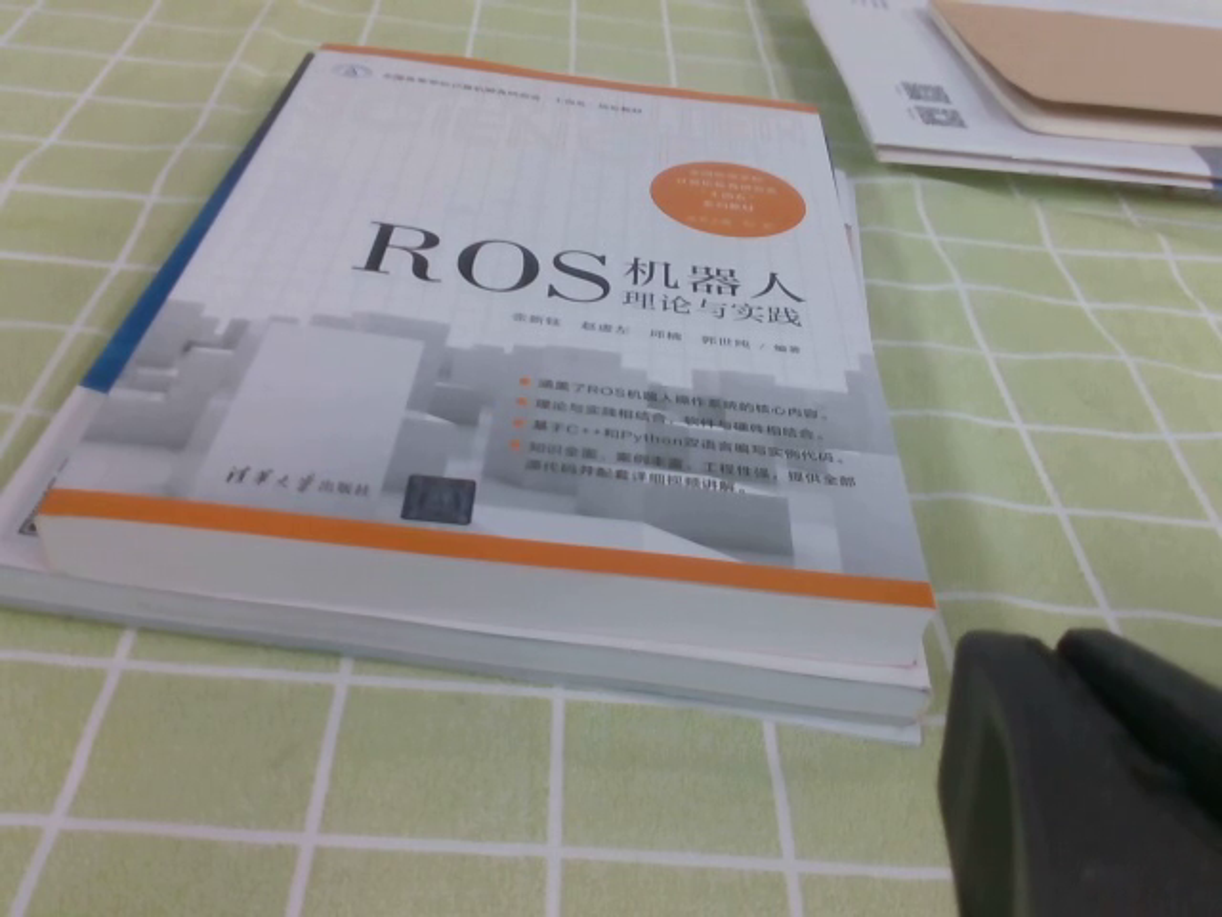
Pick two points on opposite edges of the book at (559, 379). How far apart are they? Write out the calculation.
Real span ≈ 20.1 cm
Endpoints: (128, 314), (891, 429)
Span in the image = √((891 − 128)² + (429 − 314)²) = 772 px
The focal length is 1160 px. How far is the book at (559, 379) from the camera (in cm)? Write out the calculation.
Distance = focal length × real span ÷ span in the image = 1160 × 20.1 ÷ 772 = 30.2 cm
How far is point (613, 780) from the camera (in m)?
0.24
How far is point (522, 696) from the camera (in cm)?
25.4
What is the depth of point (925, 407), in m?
0.34
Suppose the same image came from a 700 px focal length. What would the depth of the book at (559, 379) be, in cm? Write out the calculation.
Distance = focal length × real span ÷ span in the image = 700 × 20.1 ÷ 772 = 18.2 cm
